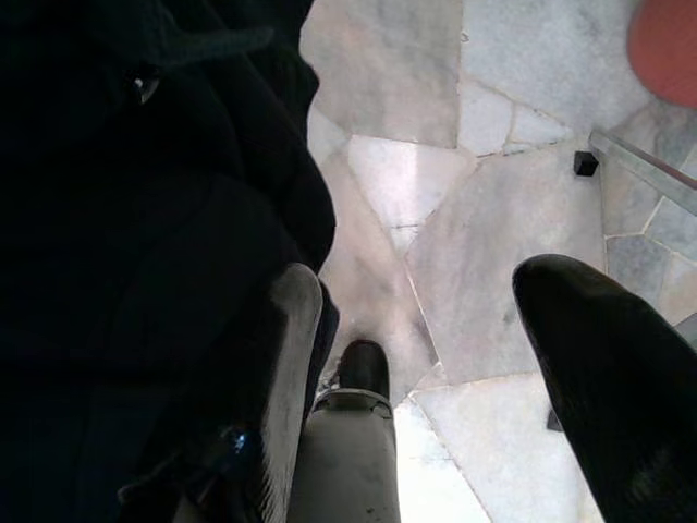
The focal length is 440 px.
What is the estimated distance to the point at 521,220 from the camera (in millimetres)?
636

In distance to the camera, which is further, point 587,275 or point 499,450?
point 499,450

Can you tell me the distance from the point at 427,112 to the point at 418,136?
0.037 metres

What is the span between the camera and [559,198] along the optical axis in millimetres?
634

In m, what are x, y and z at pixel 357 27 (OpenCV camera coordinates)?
(0.014, -0.337, 0.654)

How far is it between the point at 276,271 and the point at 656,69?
706mm

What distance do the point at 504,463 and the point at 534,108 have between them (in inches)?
20.28

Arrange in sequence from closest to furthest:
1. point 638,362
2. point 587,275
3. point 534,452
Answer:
point 638,362
point 587,275
point 534,452

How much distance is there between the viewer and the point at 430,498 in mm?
635

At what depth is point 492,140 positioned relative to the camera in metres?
0.640

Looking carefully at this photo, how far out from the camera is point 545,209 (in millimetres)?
635

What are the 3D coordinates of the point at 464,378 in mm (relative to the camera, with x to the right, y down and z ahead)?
(167, 179, 633)

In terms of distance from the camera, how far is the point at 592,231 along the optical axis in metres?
0.632

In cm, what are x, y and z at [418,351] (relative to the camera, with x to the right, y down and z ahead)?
(10.2, 14.1, 63.9)

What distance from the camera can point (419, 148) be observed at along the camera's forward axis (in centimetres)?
64.6

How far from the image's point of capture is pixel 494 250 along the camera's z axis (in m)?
0.637

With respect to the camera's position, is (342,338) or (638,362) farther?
(342,338)

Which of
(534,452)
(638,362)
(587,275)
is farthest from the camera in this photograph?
(534,452)

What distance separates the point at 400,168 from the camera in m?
0.647

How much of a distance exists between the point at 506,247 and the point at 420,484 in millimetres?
366

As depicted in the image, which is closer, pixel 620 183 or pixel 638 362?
pixel 638 362

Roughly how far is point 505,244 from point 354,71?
13.32 inches

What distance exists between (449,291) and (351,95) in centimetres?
32.3
